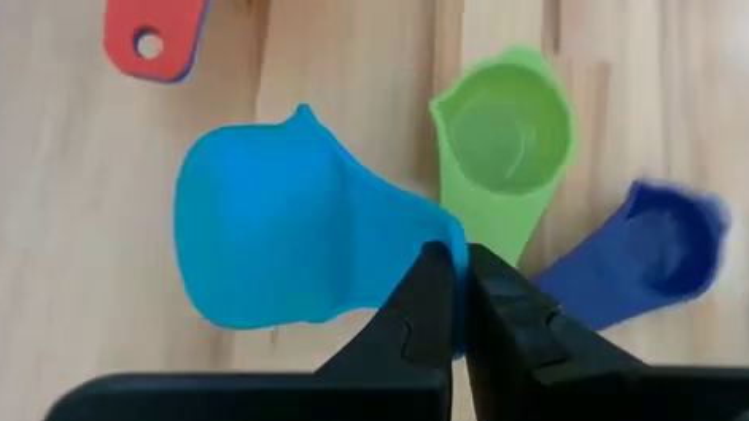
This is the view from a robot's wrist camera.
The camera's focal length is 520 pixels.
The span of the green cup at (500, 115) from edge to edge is 60 millimeters.
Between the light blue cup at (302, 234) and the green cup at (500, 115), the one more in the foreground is the light blue cup.
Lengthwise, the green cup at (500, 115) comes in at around 87 millimeters.
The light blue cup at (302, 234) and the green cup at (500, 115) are 120 millimeters apart.
